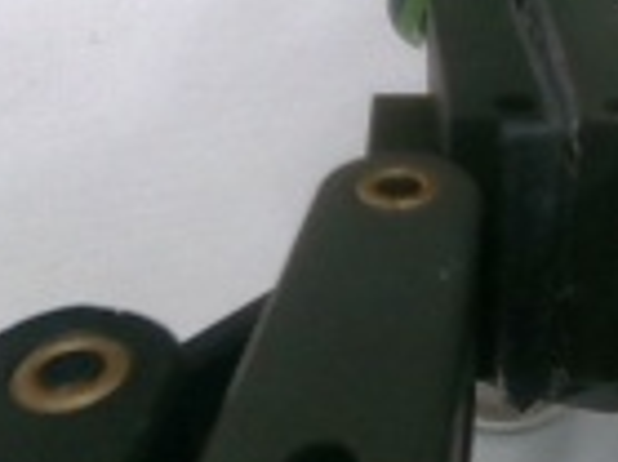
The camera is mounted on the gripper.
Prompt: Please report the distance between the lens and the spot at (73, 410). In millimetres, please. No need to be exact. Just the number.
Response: 65

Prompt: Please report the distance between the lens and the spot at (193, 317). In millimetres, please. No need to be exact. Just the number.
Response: 214

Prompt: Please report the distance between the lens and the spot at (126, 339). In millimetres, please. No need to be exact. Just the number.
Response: 70

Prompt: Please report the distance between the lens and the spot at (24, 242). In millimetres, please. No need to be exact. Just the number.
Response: 224

